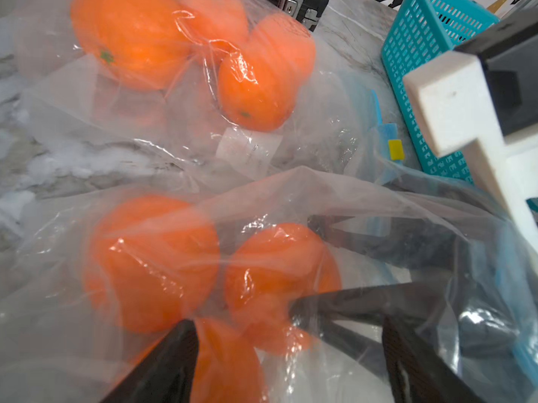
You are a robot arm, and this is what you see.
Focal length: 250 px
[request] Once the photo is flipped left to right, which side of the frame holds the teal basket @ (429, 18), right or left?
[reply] left
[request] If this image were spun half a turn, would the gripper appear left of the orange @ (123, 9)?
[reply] yes
